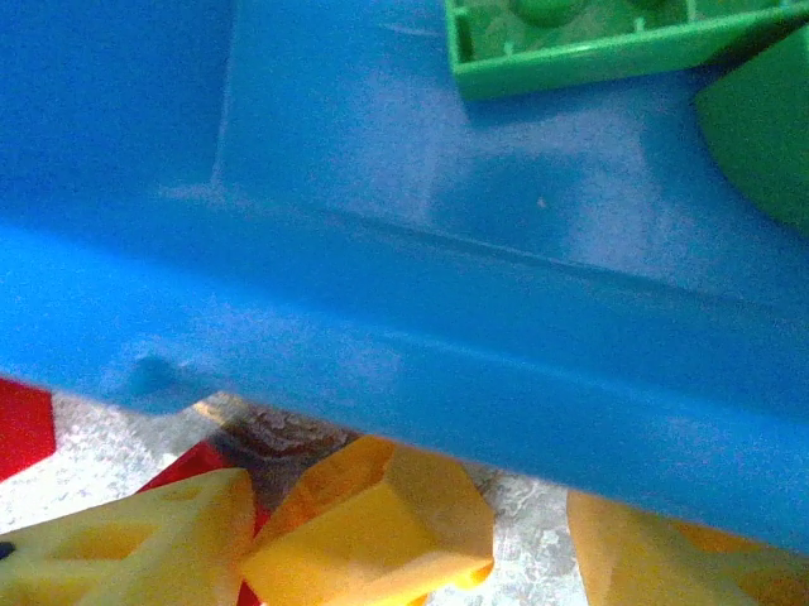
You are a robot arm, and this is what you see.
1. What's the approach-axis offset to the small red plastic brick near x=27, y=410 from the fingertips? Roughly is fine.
2 centimeters more.
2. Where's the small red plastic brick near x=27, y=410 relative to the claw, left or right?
Confirmed: left.
